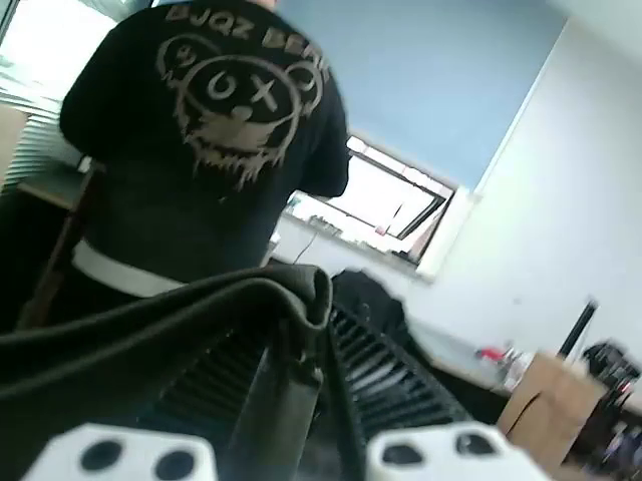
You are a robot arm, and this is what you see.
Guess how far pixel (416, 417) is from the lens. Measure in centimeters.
8.6 centimeters.
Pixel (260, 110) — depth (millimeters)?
774 millimeters.
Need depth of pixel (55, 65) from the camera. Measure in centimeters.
148.3 centimeters.
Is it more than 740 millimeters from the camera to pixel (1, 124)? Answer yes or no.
Yes.
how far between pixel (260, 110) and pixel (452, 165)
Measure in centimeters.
167.7 centimeters.
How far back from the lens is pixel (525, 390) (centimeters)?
182.5 centimeters.
